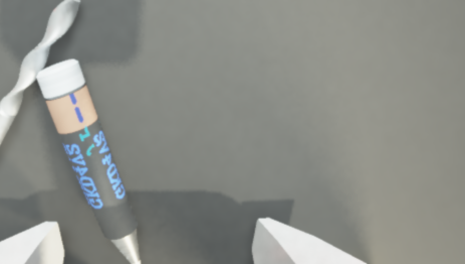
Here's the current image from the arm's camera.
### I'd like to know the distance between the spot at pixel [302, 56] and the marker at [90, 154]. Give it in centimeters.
Approximately 7.9 cm

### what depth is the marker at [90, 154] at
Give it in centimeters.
Approximately 10.4 cm

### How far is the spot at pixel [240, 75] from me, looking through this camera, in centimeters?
Approximately 11.7 cm

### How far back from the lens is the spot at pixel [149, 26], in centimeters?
Approximately 10.5 cm

